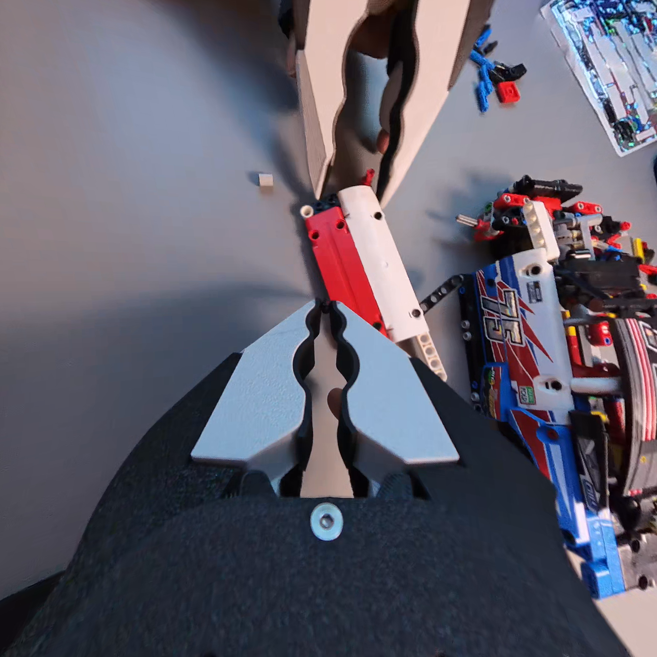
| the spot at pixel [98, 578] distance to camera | 46 millimetres |
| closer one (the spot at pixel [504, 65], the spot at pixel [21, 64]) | the spot at pixel [21, 64] |
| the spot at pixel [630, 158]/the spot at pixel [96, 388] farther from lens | the spot at pixel [630, 158] |
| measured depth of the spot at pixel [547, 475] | 139 millimetres |
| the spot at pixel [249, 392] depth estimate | 81 millimetres |
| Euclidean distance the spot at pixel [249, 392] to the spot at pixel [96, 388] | 107 millimetres |
